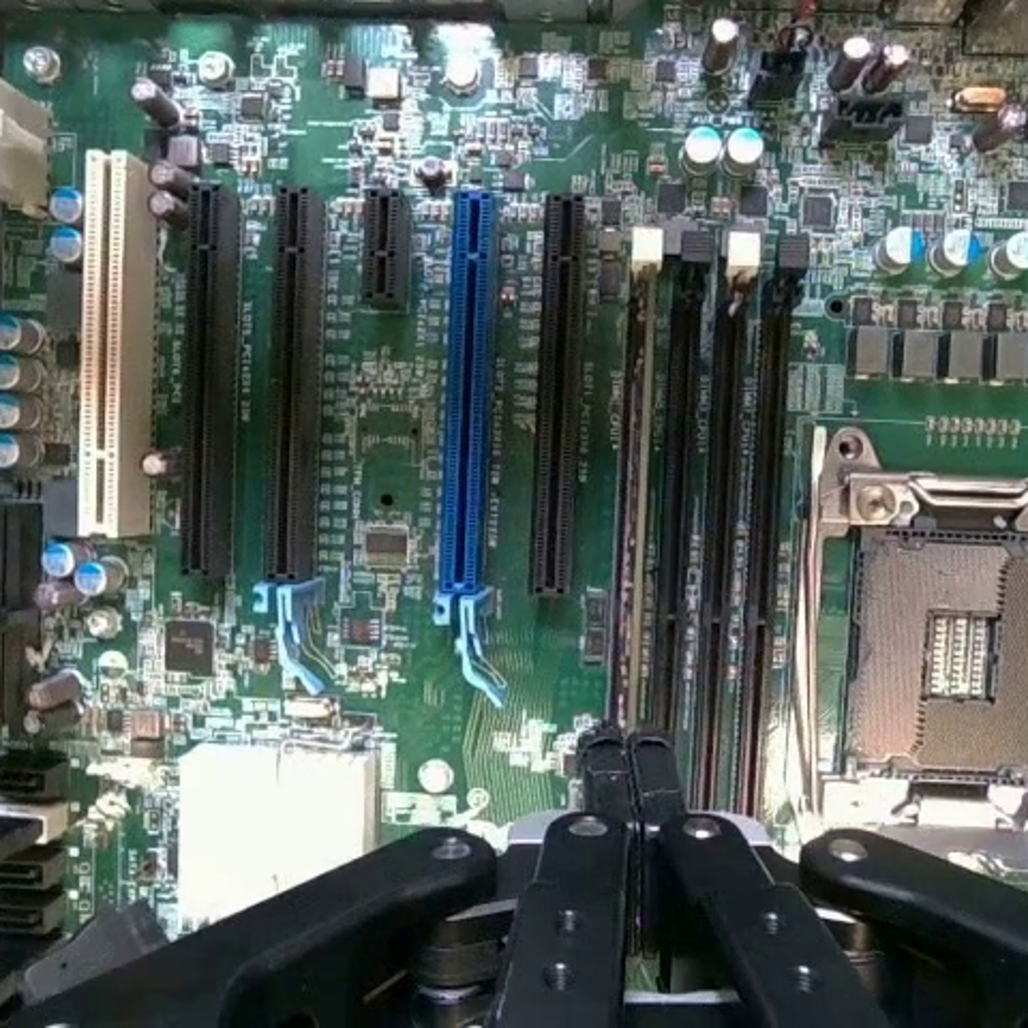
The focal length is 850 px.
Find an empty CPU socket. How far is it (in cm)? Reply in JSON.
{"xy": [969, 643], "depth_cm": 19.3}
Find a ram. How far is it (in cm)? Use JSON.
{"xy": [635, 493], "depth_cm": 19.4}
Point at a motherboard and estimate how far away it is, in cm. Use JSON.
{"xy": [390, 463], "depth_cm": 19.9}
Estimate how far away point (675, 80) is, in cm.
19.2
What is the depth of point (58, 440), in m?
0.201
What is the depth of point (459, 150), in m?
0.195
